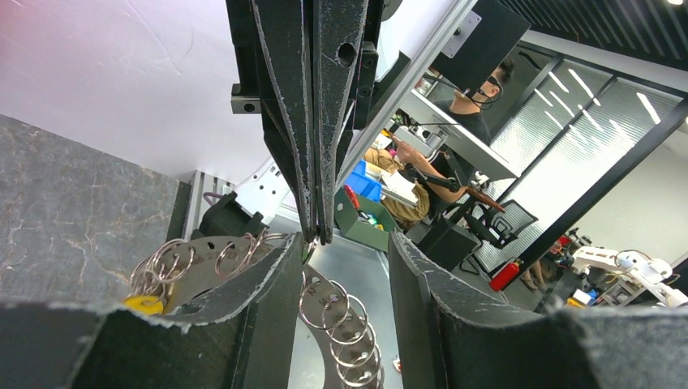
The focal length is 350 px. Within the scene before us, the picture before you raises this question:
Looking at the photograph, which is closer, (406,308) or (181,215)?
(406,308)

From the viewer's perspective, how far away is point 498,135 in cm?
458.1

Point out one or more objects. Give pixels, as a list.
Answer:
- small yellow tag (146, 305)

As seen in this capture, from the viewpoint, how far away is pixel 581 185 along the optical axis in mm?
3878

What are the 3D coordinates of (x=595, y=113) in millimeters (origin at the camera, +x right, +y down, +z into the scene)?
(2802, -942, 3960)

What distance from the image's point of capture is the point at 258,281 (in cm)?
9.0

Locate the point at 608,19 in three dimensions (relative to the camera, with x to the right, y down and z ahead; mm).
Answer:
(2573, -1760, 3452)

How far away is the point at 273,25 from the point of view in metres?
0.138

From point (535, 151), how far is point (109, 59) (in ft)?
14.879

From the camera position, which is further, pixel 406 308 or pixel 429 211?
pixel 429 211

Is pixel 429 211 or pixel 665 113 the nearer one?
pixel 429 211

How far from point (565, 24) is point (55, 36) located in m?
4.885

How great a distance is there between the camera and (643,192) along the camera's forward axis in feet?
11.641

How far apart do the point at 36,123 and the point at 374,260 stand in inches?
30.11

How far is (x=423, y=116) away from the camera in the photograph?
95.5 cm

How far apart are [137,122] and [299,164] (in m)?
0.677

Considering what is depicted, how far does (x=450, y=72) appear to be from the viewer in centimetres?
91.2

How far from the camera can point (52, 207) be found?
0.486 m
